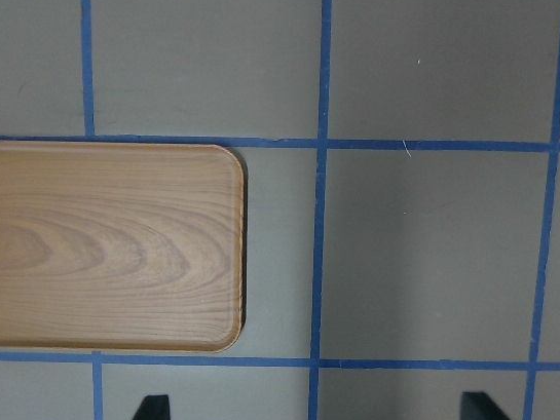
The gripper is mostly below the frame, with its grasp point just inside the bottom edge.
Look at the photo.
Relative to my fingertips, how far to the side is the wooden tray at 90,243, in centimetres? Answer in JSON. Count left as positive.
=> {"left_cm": 21.4}
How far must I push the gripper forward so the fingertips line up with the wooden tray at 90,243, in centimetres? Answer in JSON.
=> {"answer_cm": 35.5}
